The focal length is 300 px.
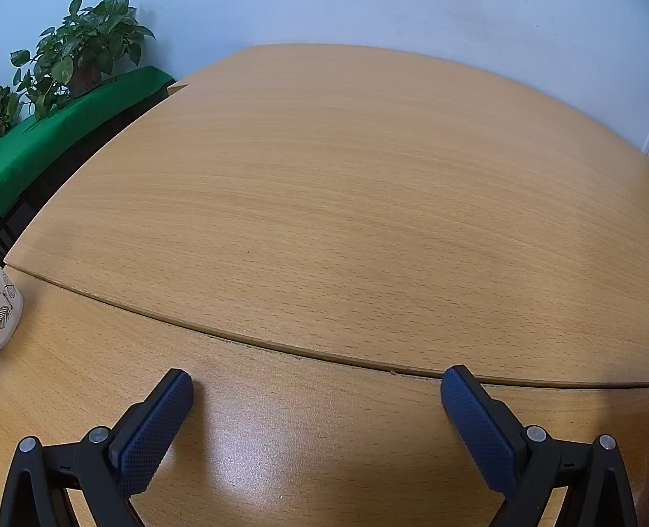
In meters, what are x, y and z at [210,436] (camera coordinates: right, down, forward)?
(-0.043, 0.065, 0.094)

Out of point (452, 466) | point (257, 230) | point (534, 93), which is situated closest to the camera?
point (452, 466)

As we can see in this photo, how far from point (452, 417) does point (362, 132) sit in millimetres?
228

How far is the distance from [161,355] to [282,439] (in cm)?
6.5

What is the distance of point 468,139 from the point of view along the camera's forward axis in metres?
0.249

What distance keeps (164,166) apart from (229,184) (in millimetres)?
75

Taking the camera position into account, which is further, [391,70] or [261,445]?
[391,70]

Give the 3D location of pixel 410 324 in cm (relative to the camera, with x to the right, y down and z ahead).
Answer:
(3.8, 2.6, 12.5)

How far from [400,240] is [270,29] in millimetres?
789

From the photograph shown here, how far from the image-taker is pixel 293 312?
129 mm

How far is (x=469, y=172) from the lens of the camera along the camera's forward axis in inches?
8.21

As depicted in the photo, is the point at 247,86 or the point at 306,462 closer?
the point at 306,462

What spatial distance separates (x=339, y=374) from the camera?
0.367 feet

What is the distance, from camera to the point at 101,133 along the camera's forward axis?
0.600m

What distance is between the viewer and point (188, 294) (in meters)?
0.134

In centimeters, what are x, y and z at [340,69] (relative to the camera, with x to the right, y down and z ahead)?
(2.8, -31.2, 40.8)

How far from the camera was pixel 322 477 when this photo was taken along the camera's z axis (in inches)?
3.40

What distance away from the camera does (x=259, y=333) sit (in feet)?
0.402

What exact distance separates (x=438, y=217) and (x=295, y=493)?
0.161 m

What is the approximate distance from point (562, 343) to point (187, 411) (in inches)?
7.06

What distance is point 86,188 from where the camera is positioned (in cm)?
20.0

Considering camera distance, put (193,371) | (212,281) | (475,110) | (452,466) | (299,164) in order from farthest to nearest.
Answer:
(475,110), (299,164), (212,281), (193,371), (452,466)

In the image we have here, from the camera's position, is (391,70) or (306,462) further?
(391,70)
